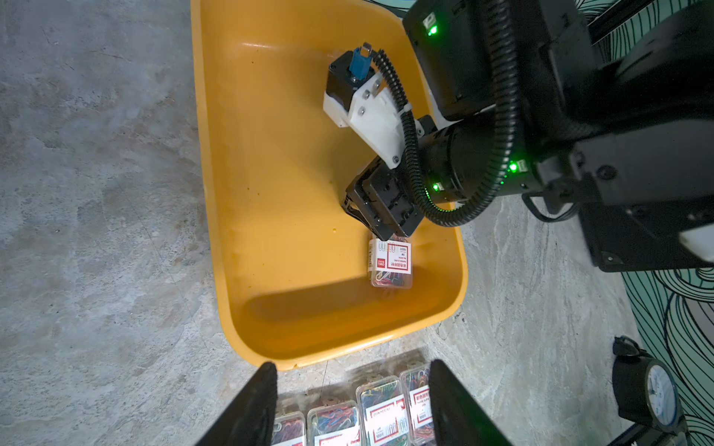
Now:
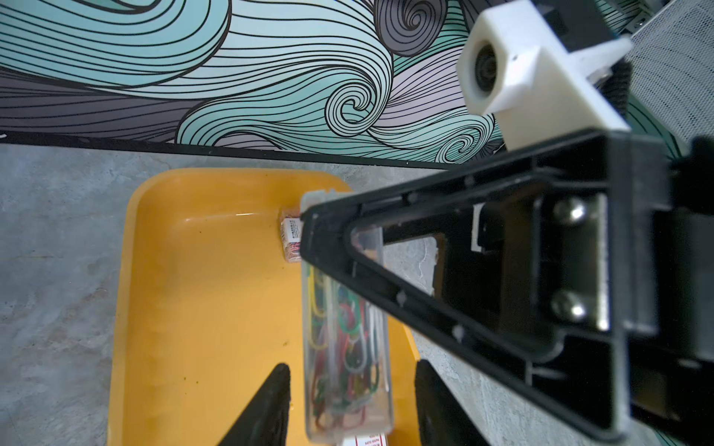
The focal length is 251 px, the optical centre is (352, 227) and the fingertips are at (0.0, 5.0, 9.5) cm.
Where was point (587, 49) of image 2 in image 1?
out of view
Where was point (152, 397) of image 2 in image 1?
[226, 194]
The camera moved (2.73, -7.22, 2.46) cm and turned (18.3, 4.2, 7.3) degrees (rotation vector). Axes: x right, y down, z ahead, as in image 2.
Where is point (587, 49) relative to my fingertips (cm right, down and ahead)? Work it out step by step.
Match in image 1: out of view, so can't triangulate
Estimated depth ≈ 9.0 cm
Right of the camera ≈ 8.5 cm
Down from the camera ≈ -6.0 cm
Offset = (right, down, depth) - fingertips = (8.5, -6.0, 9.0) - (0.0, 5.0, 9.5) = (8.5, -11.0, -0.5) cm
Is that point where the fingertips would close? no
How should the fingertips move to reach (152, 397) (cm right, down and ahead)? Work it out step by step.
Match in image 1: (226, 194)
Lens distortion: small, but non-square pixels can throw off triangulation
Estimated depth ≈ 21.9 cm
Right of the camera ≈ -17.5 cm
Down from the camera ≈ 13.9 cm
Offset = (right, down, depth) - fingertips = (-17.5, 13.9, 21.9) - (0.0, 5.0, 9.5) = (-17.5, 8.9, 12.4) cm
Is that point where the fingertips would close? no
